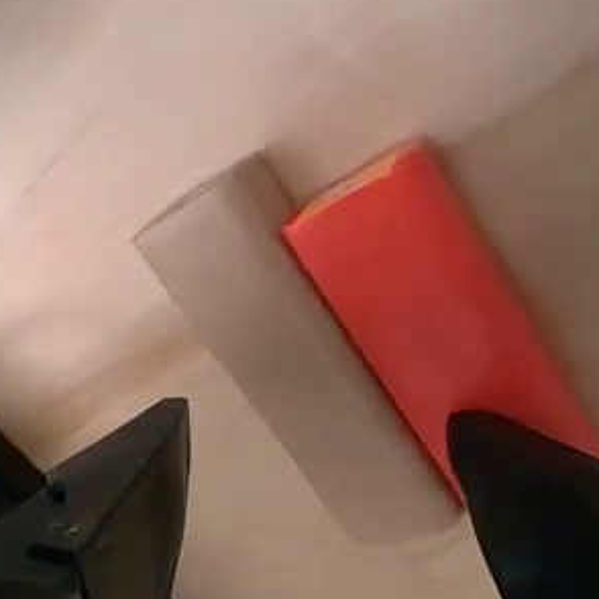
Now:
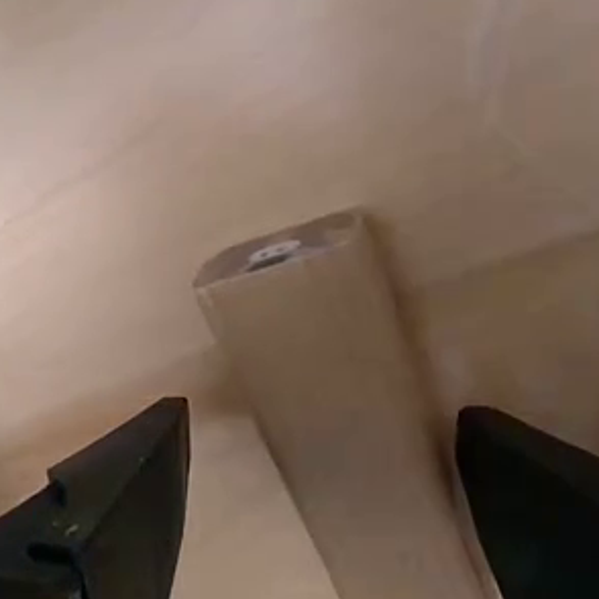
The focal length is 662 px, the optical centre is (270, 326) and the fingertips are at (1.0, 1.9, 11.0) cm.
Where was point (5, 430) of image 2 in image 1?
[58, 376]
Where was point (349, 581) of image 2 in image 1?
[322, 480]
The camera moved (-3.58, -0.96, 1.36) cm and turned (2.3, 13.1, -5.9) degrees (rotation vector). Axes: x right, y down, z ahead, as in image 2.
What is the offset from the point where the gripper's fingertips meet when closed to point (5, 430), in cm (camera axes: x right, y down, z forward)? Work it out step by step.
In image 1: (58, 376)
Lens distortion: small
With the camera's turn undone = (58, 376) rotated by (-2.3, -13.1, 5.9) degrees = (-133, 377)
Parallax in x = -133 - 5 = -138 px
Pixels from centre = -133 - 270 = -403 px
Depth = (focal length * move right - pixels from centre * move ahead) / parallax = (662 * (-3.58) - (-403) * 1.36) / (-138) = (-2369.96 - (-548.08)) / (-138) = -1821.88 / (-138) = 13.2 cm
Right of the camera = (x - centre x) * depth / focal length = (5 - 270) * 13.2 / 662 = -5.3 cm
Down from the camera = (y - centre y) * depth / focal length = (430 - 326) * 13.2 / 662 = 2.1 cm
Offset = (right, down, depth) - fingertips = (-5.3, 2.1, 13.2) - (1.0, 1.9, 11.0) = (-6.3, 0.2, 2.2) cm
If I closed now, would that point be between the fingertips? no
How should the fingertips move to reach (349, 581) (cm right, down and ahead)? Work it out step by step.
In image 1: (322, 480)
Lens distortion: small
With the camera's turn undone = (322, 480) rotated by (-2.3, -13.1, 5.9) degrees = (152, 507)
Parallax in x = 152 - 349 = -197 px
Pixels from centre = 152 - 270 = -118 px
Depth = (focal length * move right - pixels from centre * move ahead) / parallax = (662 * (-3.58) - (-118) * 1.36) / (-197) = (-2369.96 - (-160.48)) / (-197) = -2209.48 / (-197) = 11.2 cm
Right of the camera = (x - centre x) * depth / focal length = (349 - 270) * 11.2 / 662 = 1.3 cm
Down from the camera = (y - centre y) * depth / focal length = (581 - 326) * 11.2 / 662 = 4.3 cm
Offset = (right, down, depth) - fingertips = (1.3, 4.3, 11.2) - (1.0, 1.9, 11.0) = (0.3, 2.4, 0.2) cm
If I closed now, would that point be between the fingertips? no
